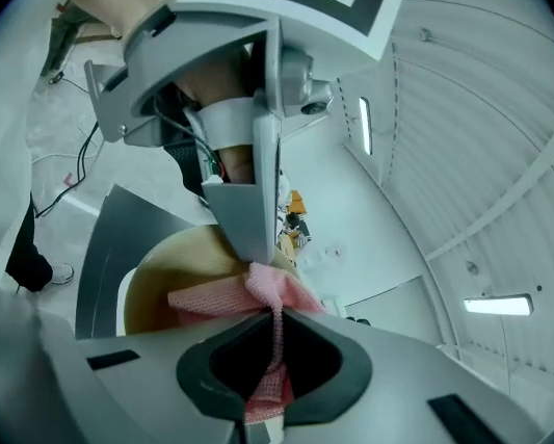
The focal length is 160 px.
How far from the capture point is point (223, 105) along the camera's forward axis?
7.7 centimetres

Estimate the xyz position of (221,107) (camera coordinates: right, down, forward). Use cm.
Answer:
(-3.2, -6.6, 7.7)

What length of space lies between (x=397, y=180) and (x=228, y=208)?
3587 millimetres

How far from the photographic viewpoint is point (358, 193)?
326.4 cm

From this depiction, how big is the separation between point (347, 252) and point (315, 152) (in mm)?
2730

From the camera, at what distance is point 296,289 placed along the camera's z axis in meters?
0.099

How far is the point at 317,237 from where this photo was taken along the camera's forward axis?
3189mm

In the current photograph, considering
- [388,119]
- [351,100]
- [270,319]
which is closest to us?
[270,319]

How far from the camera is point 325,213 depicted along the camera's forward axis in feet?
11.069

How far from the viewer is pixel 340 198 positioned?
11.094ft

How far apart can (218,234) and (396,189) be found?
3.731m

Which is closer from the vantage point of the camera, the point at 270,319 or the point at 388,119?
the point at 270,319

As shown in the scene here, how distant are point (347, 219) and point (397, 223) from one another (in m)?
1.050

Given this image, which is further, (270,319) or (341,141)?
(341,141)

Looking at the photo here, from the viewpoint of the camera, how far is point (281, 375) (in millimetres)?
69

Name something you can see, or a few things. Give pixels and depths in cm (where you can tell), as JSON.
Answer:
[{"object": "tan bowl", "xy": [165, 260]}, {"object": "cloth", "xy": [264, 290], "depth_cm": 8.9}]

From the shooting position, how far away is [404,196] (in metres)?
2.573

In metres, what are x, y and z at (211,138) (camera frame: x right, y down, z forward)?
(-0.039, -0.050, 0.084)
